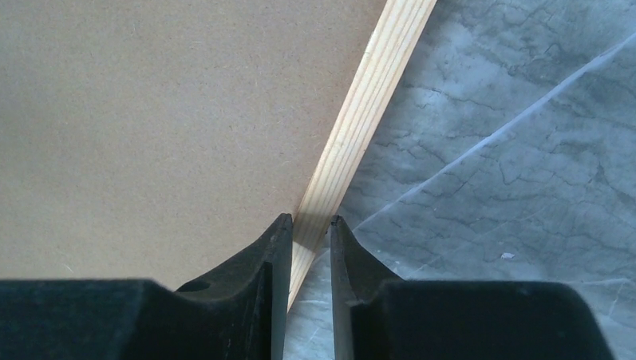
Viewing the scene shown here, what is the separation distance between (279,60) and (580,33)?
107 mm

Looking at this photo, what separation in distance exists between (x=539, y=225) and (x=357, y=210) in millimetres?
77

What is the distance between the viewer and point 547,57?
120 millimetres

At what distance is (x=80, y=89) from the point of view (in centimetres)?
16.4

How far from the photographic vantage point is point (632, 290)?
0.141 metres

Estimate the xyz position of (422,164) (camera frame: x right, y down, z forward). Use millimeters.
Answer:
(44, -7, 145)

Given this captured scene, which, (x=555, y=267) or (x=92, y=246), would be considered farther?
(x=92, y=246)

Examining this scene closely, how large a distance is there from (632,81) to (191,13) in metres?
0.163

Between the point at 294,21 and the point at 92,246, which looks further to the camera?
the point at 92,246

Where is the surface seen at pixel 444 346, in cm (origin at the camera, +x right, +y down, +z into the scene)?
(1.1, 1.5, 3.0)

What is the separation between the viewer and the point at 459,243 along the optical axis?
153mm

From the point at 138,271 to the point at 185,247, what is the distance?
0.041m

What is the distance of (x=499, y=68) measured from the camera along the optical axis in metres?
0.125

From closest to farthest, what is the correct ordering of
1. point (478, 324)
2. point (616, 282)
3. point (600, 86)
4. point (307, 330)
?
point (478, 324), point (600, 86), point (616, 282), point (307, 330)

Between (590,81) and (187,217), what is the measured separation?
0.180 meters

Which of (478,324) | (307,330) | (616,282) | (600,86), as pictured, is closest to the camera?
(478,324)

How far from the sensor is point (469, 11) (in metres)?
0.121

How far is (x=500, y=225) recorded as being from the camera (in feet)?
0.477

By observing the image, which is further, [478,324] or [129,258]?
[129,258]

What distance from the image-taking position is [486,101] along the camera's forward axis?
130 millimetres

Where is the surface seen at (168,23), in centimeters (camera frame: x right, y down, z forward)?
(-6.1, -6.4, 14.1)

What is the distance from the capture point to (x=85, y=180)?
184 millimetres

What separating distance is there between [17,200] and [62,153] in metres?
0.055
